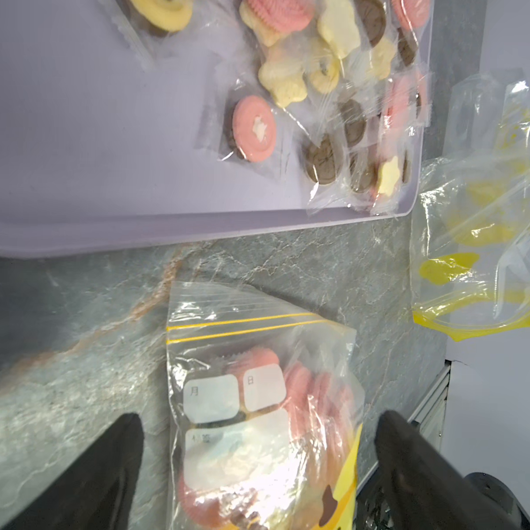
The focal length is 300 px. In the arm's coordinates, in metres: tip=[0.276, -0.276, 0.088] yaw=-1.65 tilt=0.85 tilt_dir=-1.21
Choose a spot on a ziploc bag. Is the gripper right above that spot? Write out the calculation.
Ziploc bag: pixel (265, 394)
Spot straight below the gripper: (148, 358)
Error right in the image ≈ 0.047 m
Error up in the image ≈ -0.025 m
Image right, in the arm's axes = (cos(yaw), sin(yaw)) = (cos(-1.65), sin(-1.65)) = (-0.079, -0.997)
Image up, in the arm's axes = (-sin(yaw), cos(yaw)) = (0.997, -0.079)
Move = error right · image right + error up · image up = 0.047 · (-0.079, -0.997) + (-0.025) · (0.997, -0.079) = (-0.029, -0.045) m
Target = tip + move = (0.276, -0.276) + (-0.029, -0.045) = (0.247, -0.321) m
Distance to move = √((-0.029)² + (-0.045)²) = 0.054 m
Lined up (within 0.02 m)? 0.054 ≥ 0.02, so no
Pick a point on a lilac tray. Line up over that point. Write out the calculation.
Lilac tray: pixel (15, 133)
Spot straight below the gripper: (148, 358)
Error right in the image ≈ -0.044 m
Error up in the image ≈ 0.088 m
Image right, in the arm's axes = (cos(yaw), sin(yaw)) = (cos(-1.65), sin(-1.65)) = (-0.079, -0.997)
Image up, in the arm's axes = (-sin(yaw), cos(yaw)) = (0.997, -0.079)
Move = error right · image right + error up · image up = -0.044 · (-0.079, -0.997) + 0.088 · (0.997, -0.079) = (0.091, 0.037) m
Target = tip + move = (0.276, -0.276) + (0.091, 0.037) = (0.367, -0.239) m
Distance to move = √(0.091² + 0.037²) = 0.098 m
Lined up already (within 0.02 m)? 0.098 ≥ 0.02, so no
